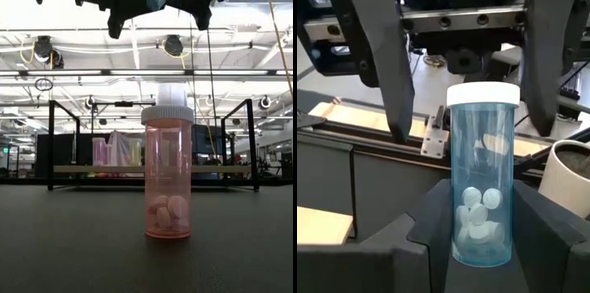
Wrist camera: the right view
1. Any idea how wide the teal-blue medicine bottle at [482, 187] is?
I'd say 0.02 m.
2. The teal-blue medicine bottle at [482, 187] — depth?
I'd estimate 0.09 m.
3. how long the teal-blue medicine bottle at [482, 187] is?
0.06 m end to end.
